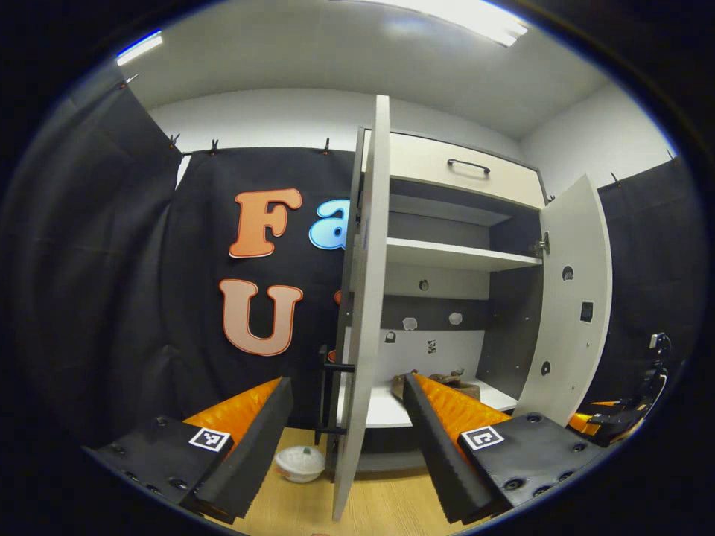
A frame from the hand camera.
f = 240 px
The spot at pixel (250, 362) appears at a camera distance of 30.1 inches.
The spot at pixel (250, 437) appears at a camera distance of 2.7 inches.
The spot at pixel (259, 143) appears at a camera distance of 41.1 inches.
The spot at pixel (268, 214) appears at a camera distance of 33.3 inches.
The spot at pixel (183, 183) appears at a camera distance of 32.5 inches.
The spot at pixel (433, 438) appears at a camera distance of 2.9 inches.
